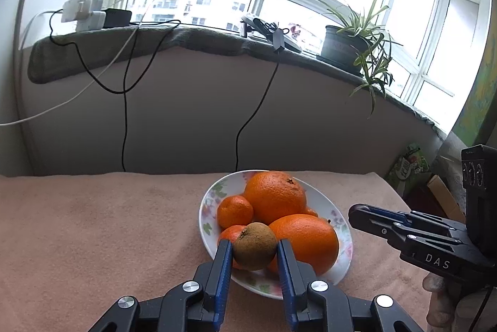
Hey, how wide's the small brown fruit located at x=254, y=251? No need to be exact. Answer: 1 in
What's the spatial distance between the small brown fruit located at x=254, y=251 and the floral plate located at x=262, y=282? No need to be exact. Answer: 3 in
If I'm looking through this camera, how far away is the floral plate? No need to be exact. Answer: 7 in
Tell me the distance between the camera and the small brown fruit located at x=254, y=251. No need to be exact. Answer: 5 in
